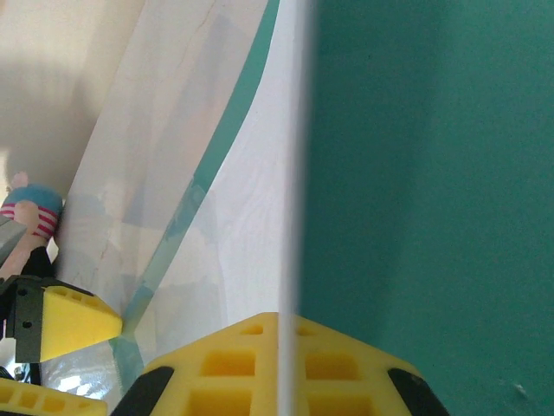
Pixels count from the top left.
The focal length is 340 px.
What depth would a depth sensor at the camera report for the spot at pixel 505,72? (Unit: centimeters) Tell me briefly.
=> The spot at pixel 505,72 sits about 11.5 centimeters away.
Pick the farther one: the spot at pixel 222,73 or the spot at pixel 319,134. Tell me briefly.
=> The spot at pixel 222,73 is deeper.
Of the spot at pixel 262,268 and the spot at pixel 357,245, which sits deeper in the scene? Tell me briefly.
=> the spot at pixel 262,268
